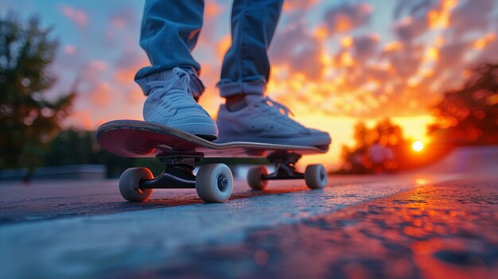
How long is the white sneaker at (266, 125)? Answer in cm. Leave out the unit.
31.2
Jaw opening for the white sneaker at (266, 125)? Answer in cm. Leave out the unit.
11.8
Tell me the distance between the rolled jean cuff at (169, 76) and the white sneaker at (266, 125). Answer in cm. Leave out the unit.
34.4
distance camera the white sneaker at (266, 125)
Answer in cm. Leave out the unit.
142.9
